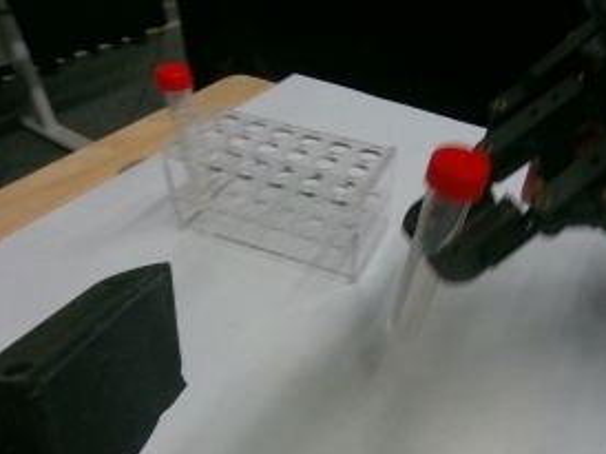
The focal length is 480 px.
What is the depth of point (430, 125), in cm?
54.2
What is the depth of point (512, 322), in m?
0.337
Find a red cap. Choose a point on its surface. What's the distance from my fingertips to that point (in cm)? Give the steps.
Where the fingertips would meet: at (401, 298), depth: about 11.4 cm
Red cap: at (458, 164), depth: about 16.3 cm
Ahead = object depth - fingertip depth = 16.3 - 11.4 = 4.9 cm
Right of the fingertips: about 2.4 cm
Down from the fingertips: about -4.2 cm
Total distance = sqrt(ahead^2 + right^2 + down^2) = sqrt(4.9^2 + 2.4^2 + (-4.2)^2) = 6.9 cm
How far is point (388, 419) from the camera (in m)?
0.279
